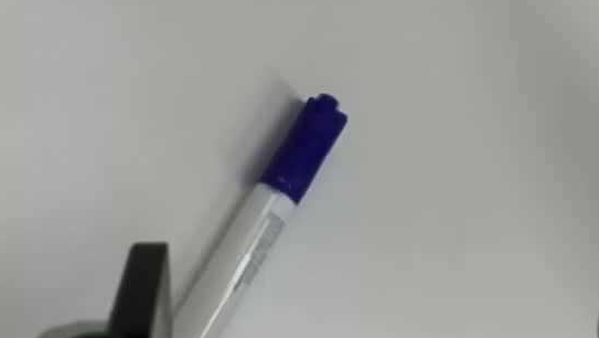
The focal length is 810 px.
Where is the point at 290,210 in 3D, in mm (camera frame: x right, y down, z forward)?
(-3, 14, 278)

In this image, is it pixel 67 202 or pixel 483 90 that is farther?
pixel 483 90

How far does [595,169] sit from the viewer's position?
38.9 cm

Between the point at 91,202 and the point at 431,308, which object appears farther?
the point at 431,308

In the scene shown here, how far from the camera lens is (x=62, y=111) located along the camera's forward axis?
0.760 ft

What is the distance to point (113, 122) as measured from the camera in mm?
242

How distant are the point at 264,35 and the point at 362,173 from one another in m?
0.065

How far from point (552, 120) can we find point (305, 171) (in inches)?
5.75

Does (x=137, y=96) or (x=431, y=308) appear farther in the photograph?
(x=431, y=308)

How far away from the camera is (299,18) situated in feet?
0.933

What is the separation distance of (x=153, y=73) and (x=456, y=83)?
136 mm

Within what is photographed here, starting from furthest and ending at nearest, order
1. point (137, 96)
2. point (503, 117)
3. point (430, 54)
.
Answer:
1. point (503, 117)
2. point (430, 54)
3. point (137, 96)

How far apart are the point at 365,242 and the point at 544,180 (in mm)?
106

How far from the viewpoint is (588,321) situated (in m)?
0.388

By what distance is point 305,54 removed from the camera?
0.938 ft

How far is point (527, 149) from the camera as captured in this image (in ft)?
1.179

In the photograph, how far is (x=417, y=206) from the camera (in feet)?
1.048

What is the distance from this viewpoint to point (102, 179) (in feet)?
0.786

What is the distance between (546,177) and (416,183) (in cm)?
7.9

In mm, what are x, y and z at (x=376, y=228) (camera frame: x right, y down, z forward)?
(29, 22, 307)

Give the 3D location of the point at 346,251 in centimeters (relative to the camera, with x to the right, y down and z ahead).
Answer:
(1.7, 3.0, 29.9)

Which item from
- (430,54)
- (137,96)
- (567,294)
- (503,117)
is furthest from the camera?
(567,294)

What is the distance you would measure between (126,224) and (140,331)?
125mm
